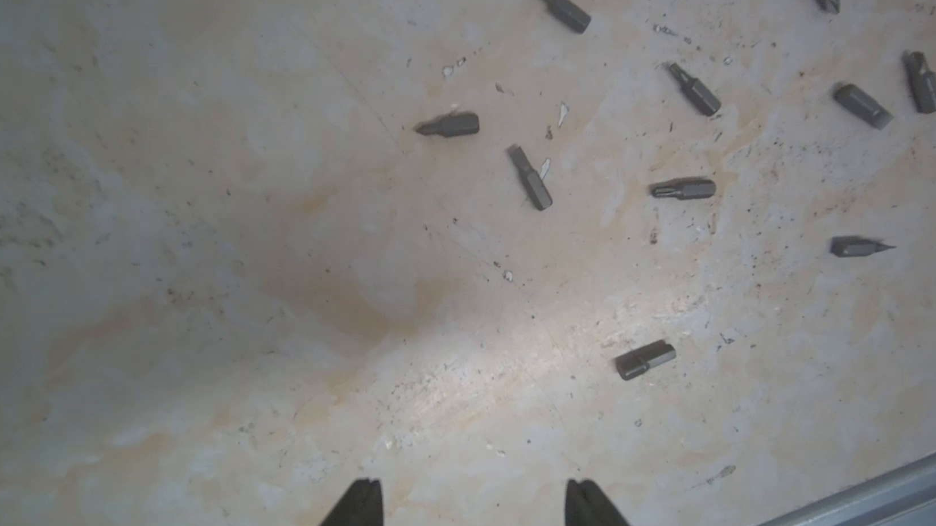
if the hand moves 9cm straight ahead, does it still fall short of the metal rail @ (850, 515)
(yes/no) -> No.
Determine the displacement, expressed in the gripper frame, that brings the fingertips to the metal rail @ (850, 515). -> Right 8in; down 4in; forward 2in.
